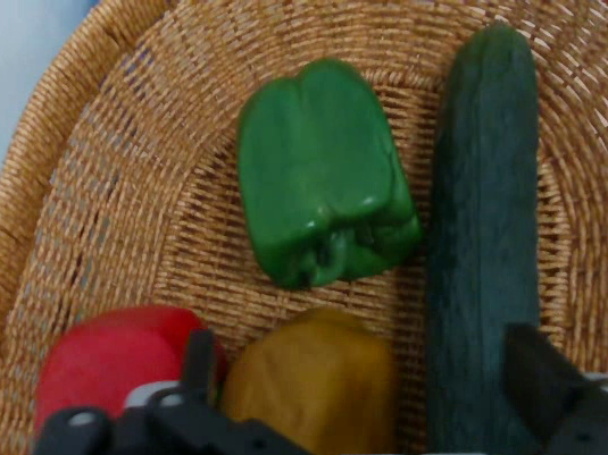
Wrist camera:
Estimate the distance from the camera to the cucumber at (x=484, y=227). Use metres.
0.245 m
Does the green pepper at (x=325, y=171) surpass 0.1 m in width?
no
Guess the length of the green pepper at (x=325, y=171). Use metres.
0.086 m
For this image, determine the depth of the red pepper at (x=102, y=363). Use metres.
0.237 m
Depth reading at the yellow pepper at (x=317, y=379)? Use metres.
0.231 m
